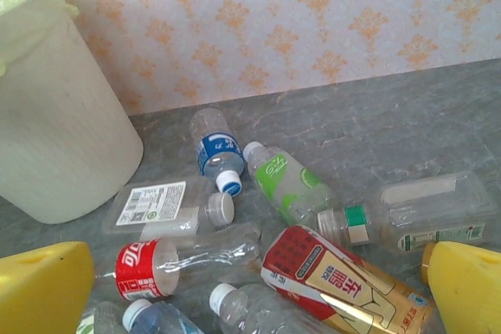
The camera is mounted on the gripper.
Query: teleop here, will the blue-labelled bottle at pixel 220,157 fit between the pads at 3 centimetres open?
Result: No
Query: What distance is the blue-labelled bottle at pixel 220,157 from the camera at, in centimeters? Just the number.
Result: 46.0
